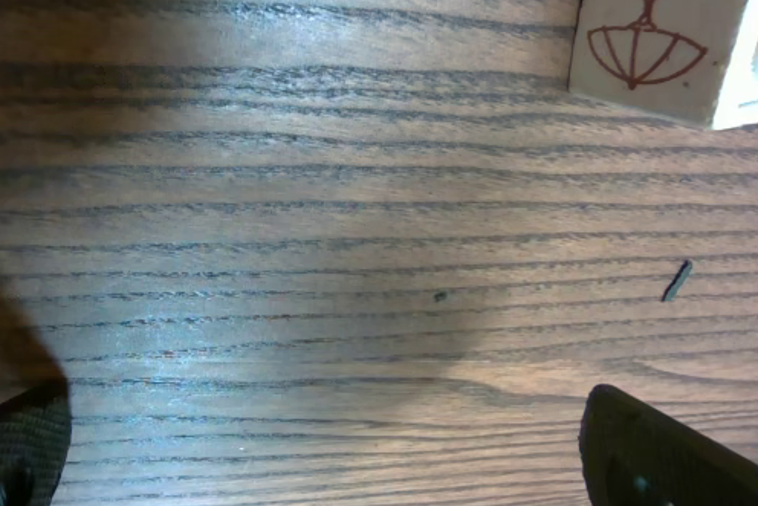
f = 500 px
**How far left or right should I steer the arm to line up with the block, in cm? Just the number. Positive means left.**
-5.7

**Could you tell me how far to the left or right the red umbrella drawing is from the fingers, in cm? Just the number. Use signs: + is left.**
-5.5

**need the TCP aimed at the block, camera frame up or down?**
up

